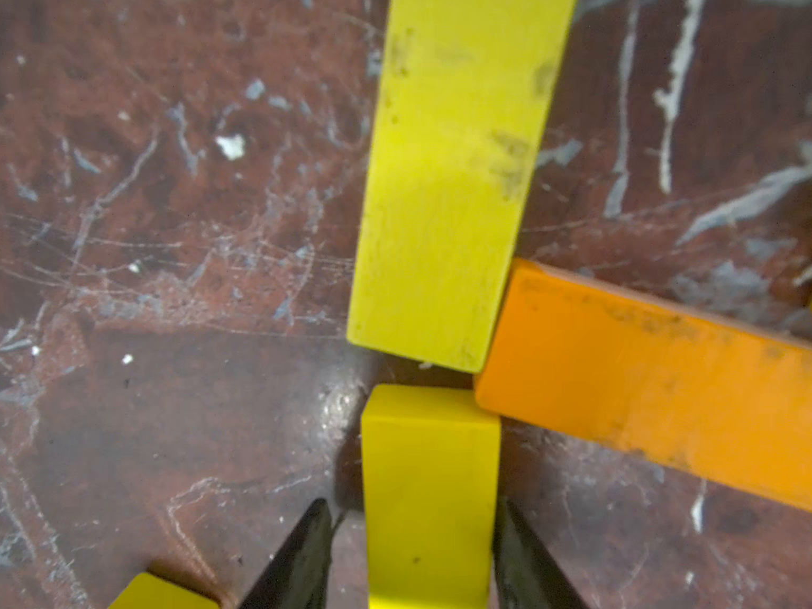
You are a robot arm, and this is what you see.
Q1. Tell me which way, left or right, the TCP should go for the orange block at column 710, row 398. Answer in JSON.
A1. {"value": "right"}

